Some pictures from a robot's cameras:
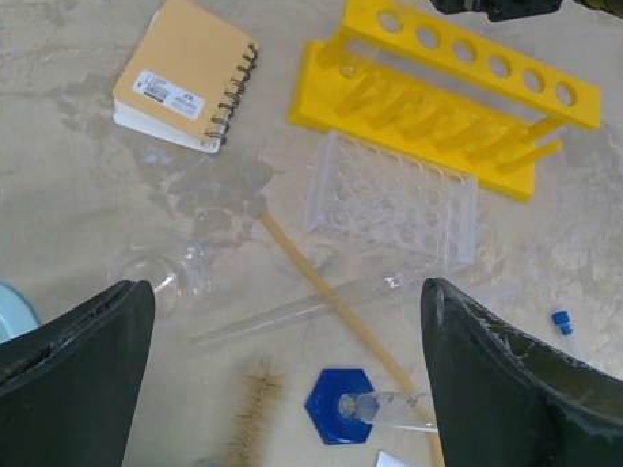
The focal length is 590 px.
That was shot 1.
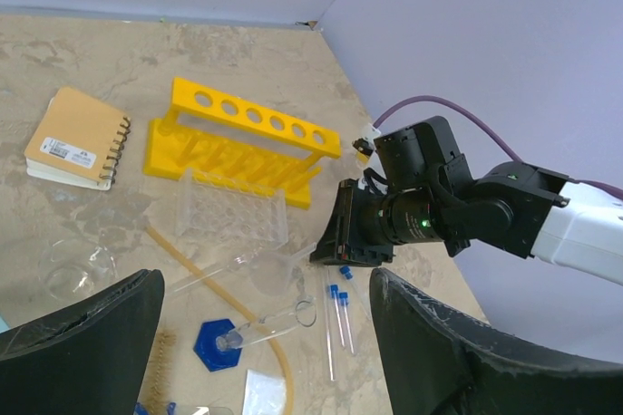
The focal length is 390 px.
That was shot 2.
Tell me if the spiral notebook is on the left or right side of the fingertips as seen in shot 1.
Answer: left
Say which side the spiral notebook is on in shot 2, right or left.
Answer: left
